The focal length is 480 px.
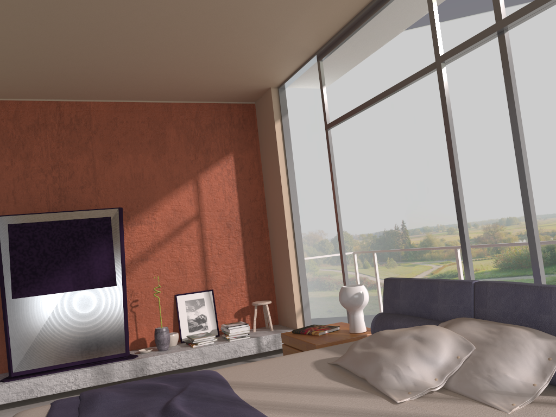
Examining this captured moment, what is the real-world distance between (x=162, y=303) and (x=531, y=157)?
19.2 metres

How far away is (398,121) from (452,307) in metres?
20.2

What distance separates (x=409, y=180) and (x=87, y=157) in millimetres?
18126

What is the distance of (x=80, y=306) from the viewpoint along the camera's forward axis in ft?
15.9

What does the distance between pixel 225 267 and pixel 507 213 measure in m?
17.8

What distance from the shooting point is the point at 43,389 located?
454cm

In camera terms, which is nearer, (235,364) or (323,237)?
(235,364)

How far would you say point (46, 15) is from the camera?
3.60m

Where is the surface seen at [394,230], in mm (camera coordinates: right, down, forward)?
(5266, 994, 21772)

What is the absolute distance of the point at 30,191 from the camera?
5213 millimetres

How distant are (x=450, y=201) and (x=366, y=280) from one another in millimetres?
5134

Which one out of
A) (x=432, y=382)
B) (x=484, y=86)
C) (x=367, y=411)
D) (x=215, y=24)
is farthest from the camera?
(x=484, y=86)

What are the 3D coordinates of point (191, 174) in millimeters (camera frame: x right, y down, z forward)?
(-1054, -422, 5900)

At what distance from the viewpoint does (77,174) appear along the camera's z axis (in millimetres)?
5410

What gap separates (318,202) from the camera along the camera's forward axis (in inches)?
900

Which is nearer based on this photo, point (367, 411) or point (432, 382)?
point (367, 411)

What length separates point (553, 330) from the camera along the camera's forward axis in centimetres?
213

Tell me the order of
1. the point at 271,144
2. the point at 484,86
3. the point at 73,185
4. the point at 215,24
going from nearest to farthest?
the point at 215,24
the point at 73,185
the point at 271,144
the point at 484,86

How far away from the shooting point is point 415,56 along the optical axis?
2182 centimetres

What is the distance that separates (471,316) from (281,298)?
3559mm

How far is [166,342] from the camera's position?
204 inches

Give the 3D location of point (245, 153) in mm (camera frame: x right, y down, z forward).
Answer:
(-416, -709, 6196)

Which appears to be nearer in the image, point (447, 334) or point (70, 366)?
point (447, 334)
